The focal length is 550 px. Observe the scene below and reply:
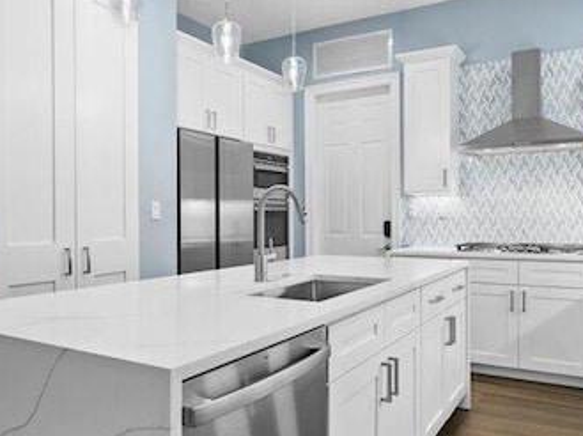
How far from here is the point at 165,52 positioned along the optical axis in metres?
3.64

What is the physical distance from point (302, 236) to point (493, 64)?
2369mm

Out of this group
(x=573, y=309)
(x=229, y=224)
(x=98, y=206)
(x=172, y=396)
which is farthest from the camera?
(x=229, y=224)

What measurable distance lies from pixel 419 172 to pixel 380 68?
1.11 m

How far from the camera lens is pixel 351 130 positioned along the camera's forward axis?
17.3 feet

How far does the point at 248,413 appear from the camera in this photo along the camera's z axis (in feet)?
4.21

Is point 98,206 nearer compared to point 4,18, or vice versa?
point 4,18

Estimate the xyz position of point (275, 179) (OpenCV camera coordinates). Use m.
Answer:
(-0.15, -0.36, 5.19)

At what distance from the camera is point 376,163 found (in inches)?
203

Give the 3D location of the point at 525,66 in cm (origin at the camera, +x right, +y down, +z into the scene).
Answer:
(181, -117, 425)

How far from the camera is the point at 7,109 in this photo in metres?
2.56

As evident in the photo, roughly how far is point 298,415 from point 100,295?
86cm

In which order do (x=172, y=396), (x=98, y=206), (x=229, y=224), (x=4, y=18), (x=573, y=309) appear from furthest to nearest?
(x=229, y=224), (x=573, y=309), (x=98, y=206), (x=4, y=18), (x=172, y=396)

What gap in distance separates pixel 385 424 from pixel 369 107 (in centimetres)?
369

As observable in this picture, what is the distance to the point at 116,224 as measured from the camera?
3150 millimetres

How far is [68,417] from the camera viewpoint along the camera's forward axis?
1173mm

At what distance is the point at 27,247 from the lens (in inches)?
104

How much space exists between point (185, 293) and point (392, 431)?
93 centimetres

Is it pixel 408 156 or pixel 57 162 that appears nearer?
pixel 57 162

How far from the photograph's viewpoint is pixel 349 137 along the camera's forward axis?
5297mm

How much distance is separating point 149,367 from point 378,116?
4.42m

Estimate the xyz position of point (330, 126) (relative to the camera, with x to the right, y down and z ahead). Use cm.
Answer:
(38, -89, 540)

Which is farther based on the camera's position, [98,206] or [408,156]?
[408,156]
